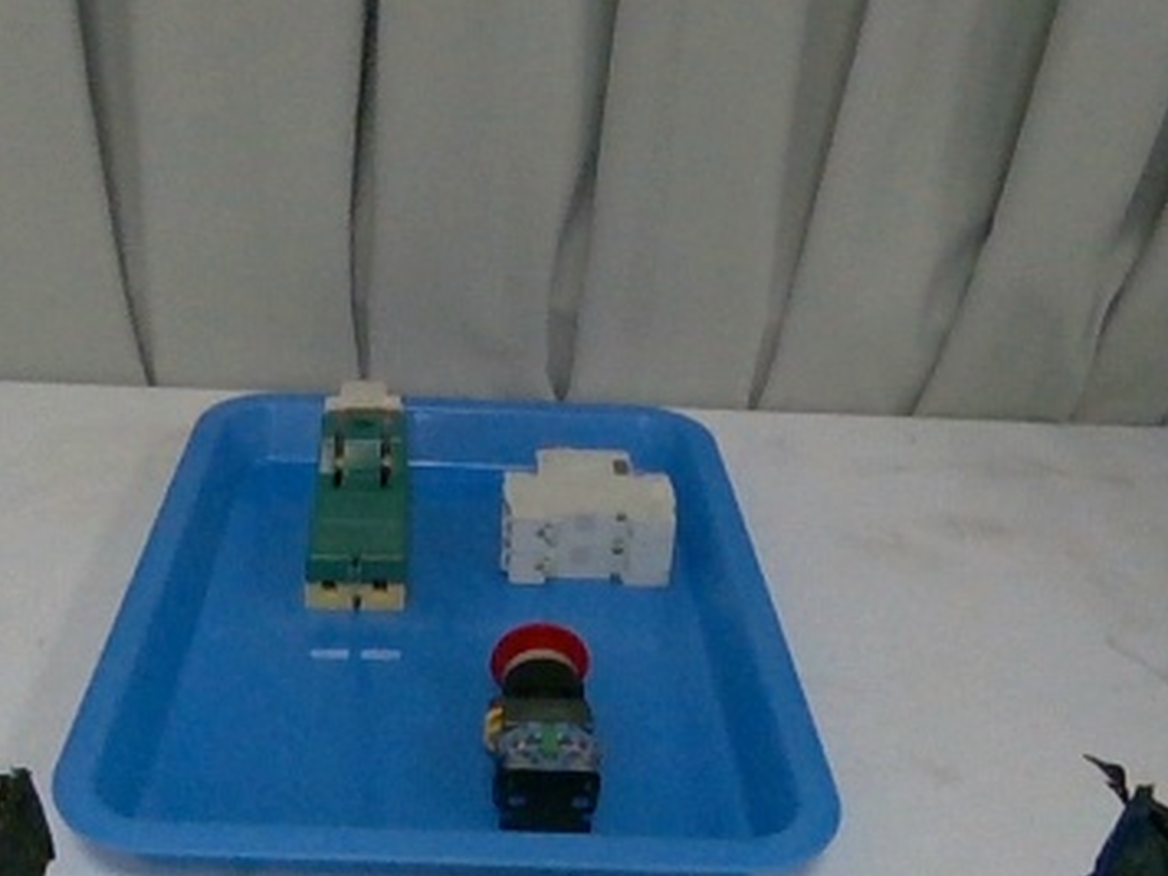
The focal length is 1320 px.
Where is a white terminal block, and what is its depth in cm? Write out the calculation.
Position in the image: (579, 520)
Opposite edges: (504, 514), (675, 518)
Span in pixels = sqrt((675 - 504)^2 + (518 - 514)^2) = 171 px
Real span: about 7.5 cm
Distance = focal length * real span / span in pixels = 1320 * 7.5 / 171 = 57.9 cm
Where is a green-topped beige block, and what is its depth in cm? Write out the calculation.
Position in the image: (359, 526)
Opposite edges: (316, 495), (411, 499)
Span in pixels = sqrt((411 - 316)^2 + (499 - 495)^2) = 95 px
Real span: about 4.3 cm
Distance = focal length * real span / span in pixels = 1320 * 4.3 / 95 = 59.7 cm
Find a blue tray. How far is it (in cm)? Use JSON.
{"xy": [244, 752], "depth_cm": 49.2}
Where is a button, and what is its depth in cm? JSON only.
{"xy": [539, 726], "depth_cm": 45.8}
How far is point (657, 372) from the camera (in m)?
0.740
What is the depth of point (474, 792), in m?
0.476
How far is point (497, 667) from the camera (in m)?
0.502
